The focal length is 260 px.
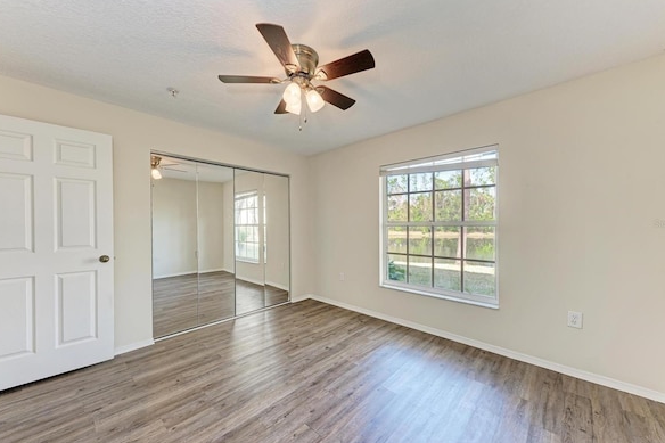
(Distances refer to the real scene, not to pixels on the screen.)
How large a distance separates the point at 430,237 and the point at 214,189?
9.15ft

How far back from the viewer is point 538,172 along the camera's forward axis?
2.33 metres

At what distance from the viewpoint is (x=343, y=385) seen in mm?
2035

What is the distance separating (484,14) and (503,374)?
260 cm

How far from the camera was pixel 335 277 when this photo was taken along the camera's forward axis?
4087 millimetres

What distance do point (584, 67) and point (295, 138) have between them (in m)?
2.85

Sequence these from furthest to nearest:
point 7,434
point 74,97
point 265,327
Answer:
point 265,327, point 74,97, point 7,434

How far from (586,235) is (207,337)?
3.72 metres

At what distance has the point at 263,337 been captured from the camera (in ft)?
9.43

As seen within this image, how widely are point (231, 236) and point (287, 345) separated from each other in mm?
1655

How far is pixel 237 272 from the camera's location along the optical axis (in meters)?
3.59

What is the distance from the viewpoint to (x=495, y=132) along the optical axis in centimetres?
256

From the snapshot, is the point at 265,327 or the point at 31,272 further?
the point at 265,327

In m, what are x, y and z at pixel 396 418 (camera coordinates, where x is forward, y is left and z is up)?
(1.70, -0.42, -1.29)

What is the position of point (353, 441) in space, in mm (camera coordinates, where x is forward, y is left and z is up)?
(1516, -121, -1290)

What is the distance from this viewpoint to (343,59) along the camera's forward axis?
4.81ft

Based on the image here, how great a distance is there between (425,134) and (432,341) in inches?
90.9

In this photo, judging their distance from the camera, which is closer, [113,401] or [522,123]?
[113,401]

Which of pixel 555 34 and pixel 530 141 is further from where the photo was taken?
pixel 530 141

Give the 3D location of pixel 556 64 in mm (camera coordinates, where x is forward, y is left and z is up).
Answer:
(1945, -1646, 1155)

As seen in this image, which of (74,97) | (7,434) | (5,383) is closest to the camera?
(7,434)

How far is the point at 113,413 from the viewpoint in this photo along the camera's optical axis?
1.73 meters

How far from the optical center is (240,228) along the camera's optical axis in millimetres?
3652
